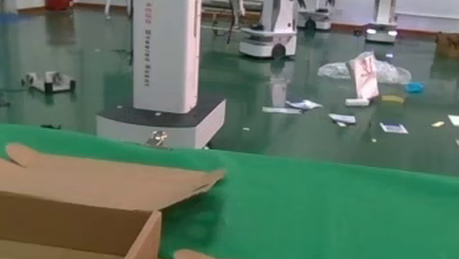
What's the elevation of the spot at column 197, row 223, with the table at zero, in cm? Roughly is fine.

Its height is 0 cm.

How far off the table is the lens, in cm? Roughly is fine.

It's 29 cm up.

